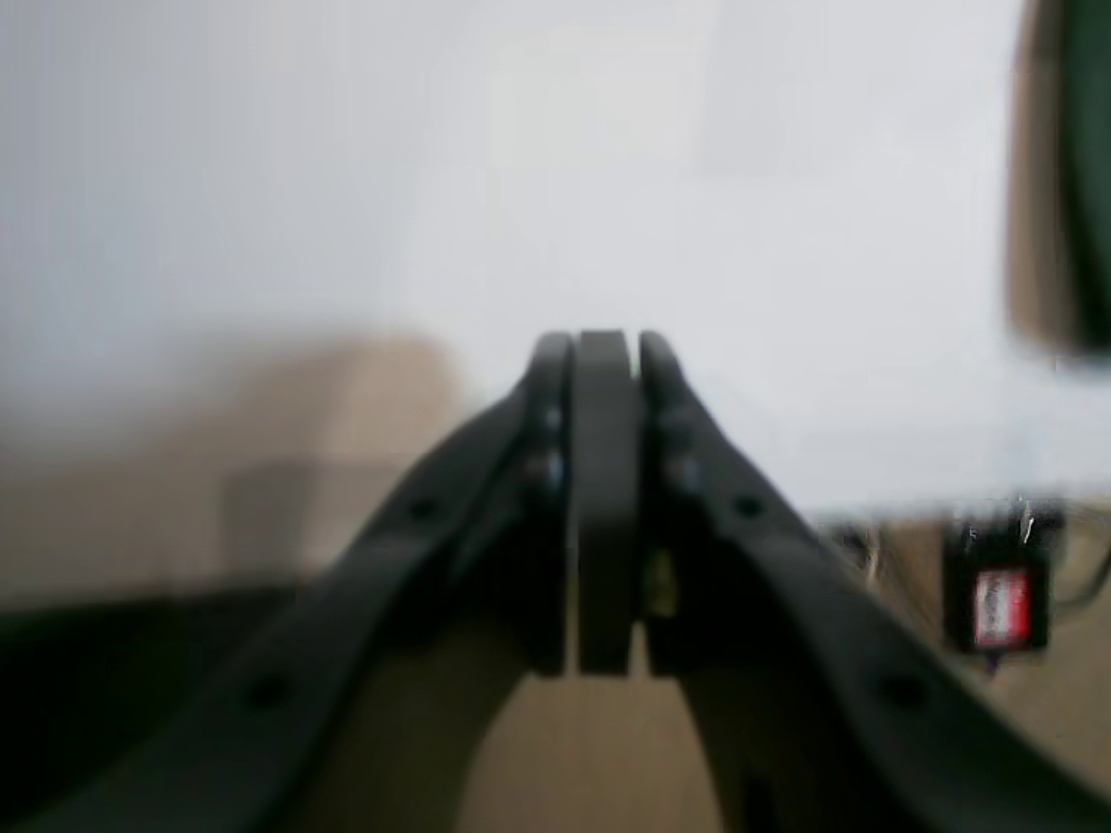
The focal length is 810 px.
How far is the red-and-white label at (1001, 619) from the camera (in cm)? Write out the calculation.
True size ≈ 7.8 cm
Edges: (1001, 570), (1001, 648)
Apparent size = 648 − 570 = 78 px
Depth = focal length × true size ÷ apparent size = 810 × 7.8 ÷ 78 = 81.0 cm
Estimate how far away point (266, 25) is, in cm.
13.9
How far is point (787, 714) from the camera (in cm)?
7.0
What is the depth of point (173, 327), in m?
0.154
